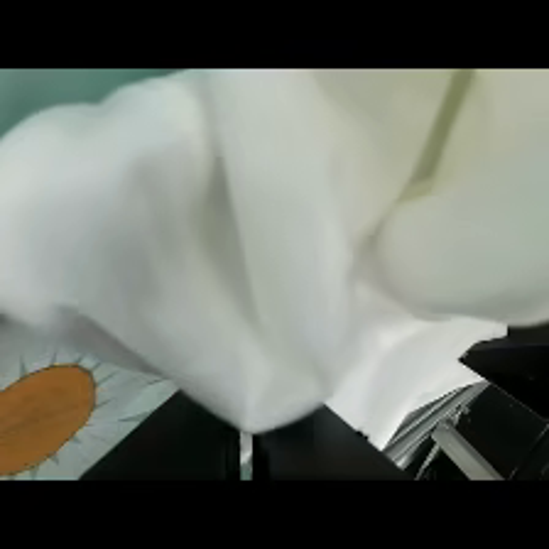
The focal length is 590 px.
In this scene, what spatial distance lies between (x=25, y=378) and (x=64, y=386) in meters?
0.01

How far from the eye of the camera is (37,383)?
15.9 cm

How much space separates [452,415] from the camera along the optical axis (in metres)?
0.60

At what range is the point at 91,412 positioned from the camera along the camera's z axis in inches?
7.19

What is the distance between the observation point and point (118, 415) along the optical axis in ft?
0.64

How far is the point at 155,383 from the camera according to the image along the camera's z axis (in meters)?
0.20

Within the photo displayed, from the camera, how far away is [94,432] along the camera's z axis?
0.19 metres

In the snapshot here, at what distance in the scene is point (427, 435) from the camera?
0.57 metres

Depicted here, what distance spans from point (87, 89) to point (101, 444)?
0.12m

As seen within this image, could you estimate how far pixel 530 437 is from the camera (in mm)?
585

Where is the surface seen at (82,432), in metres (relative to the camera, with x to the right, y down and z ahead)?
(-0.054, 0.047, 0.184)

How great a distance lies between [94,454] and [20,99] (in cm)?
12.3

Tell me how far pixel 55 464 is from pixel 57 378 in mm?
36

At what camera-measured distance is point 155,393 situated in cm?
20.2

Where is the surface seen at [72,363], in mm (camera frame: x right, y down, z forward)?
(-51, 22, 165)

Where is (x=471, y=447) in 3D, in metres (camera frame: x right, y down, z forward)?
(0.215, 0.163, 0.586)

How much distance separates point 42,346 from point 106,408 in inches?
1.62
